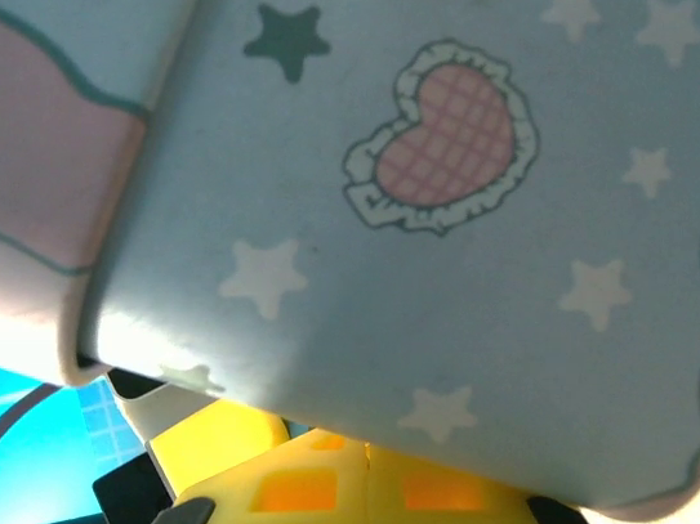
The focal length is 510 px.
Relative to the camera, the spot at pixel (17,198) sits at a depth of 5 centimeters.
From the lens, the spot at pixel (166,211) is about 5 centimeters away.
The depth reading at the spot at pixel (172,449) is 12 centimeters.
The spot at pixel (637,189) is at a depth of 5 centimeters.
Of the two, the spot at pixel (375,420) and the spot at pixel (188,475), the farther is the spot at pixel (188,475).
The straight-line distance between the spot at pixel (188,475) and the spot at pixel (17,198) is 8 centimeters.
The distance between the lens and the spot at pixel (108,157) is 5 centimeters.
